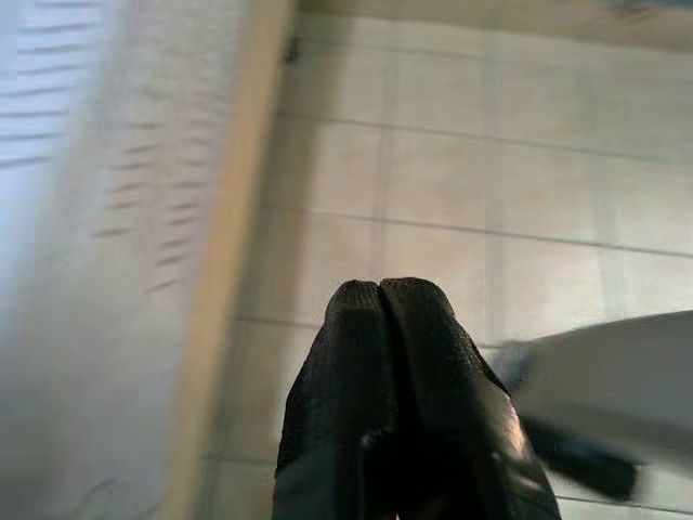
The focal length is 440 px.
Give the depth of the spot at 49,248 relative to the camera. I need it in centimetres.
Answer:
22.6
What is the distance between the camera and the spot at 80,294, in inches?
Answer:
9.6
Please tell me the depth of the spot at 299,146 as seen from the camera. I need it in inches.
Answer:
31.6
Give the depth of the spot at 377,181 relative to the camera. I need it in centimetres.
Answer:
79.4
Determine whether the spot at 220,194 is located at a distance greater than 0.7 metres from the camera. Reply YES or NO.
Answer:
NO
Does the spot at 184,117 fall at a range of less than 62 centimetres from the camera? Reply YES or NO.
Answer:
YES
